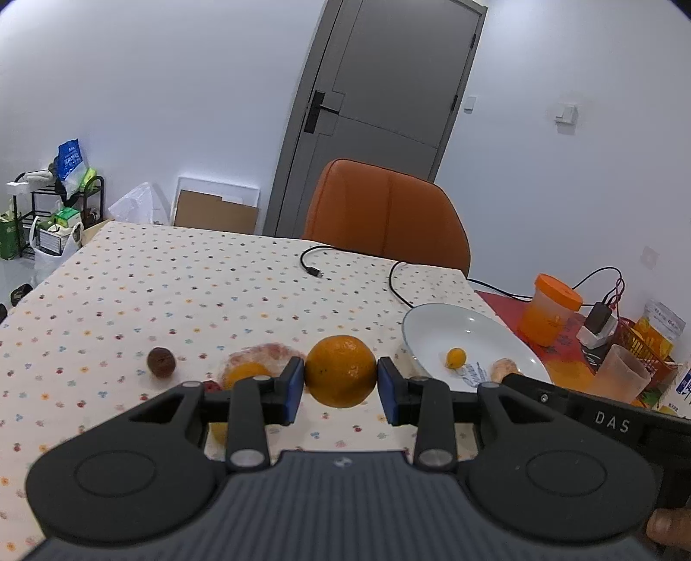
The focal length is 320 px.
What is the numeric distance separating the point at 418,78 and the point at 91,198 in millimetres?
1890

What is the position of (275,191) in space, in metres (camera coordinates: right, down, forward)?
(-0.352, -0.507, 1.611)

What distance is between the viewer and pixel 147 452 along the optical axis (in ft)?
0.18

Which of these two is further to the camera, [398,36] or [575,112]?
[398,36]

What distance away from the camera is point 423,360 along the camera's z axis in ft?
1.13

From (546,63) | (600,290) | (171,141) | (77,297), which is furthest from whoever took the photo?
(171,141)

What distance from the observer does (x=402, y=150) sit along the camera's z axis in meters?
1.63

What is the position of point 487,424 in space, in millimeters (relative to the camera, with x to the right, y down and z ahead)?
(40, 38, 76)

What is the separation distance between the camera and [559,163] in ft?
2.95

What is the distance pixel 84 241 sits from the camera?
47.26 inches

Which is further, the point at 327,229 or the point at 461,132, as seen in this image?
the point at 461,132

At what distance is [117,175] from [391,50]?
1.61m

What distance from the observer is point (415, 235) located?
773 mm

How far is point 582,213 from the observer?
0.81 metres

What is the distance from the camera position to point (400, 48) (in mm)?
1331

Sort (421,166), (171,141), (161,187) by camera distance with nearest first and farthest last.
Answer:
(171,141) → (161,187) → (421,166)

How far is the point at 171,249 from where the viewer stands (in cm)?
41.8

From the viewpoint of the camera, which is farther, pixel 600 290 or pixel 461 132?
pixel 461 132

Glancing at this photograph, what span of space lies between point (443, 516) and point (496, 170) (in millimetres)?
1480

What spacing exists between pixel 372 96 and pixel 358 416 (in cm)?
163.1

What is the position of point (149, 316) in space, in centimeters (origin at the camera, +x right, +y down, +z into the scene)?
(-19.8, 2.9, 28.7)

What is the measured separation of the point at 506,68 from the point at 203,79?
148.9 cm

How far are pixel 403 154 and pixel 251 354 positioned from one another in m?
1.64
